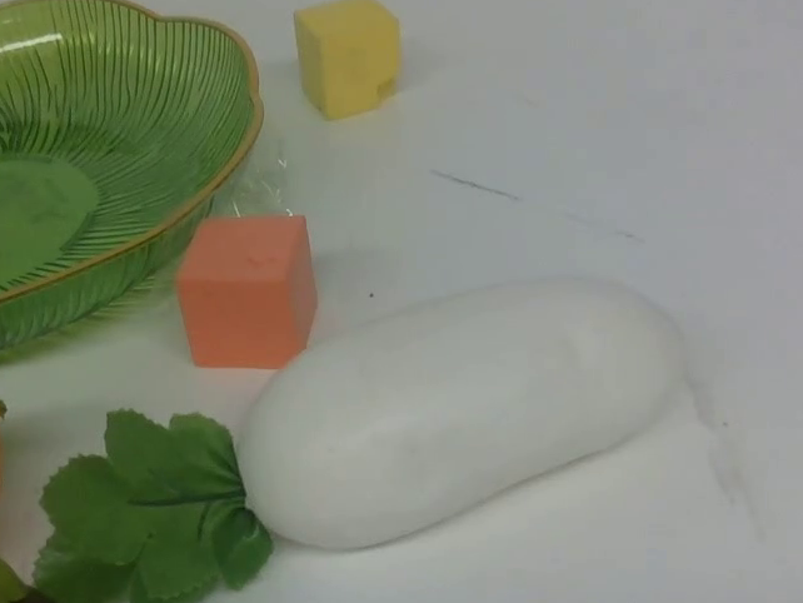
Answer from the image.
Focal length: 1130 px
need width of the white vegetable @ (512, 377)
Report lengths in m. -> 0.055 metres.
How long is the white vegetable @ (512, 377), as best you can tell? Report lengths in m. -> 0.125 metres.
